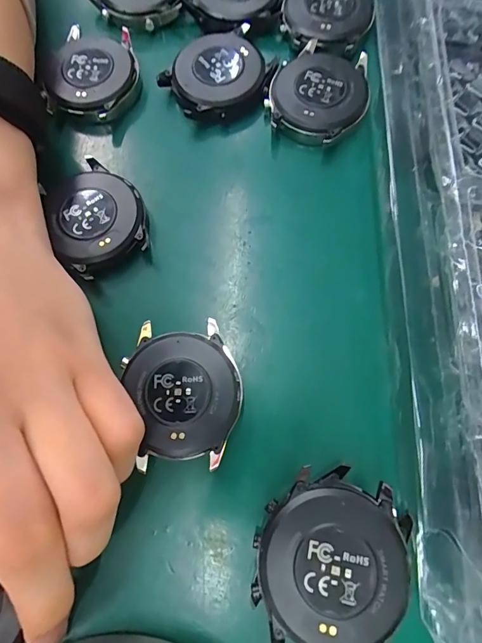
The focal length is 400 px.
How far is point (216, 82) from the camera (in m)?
0.18
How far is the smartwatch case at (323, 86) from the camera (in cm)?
18.5
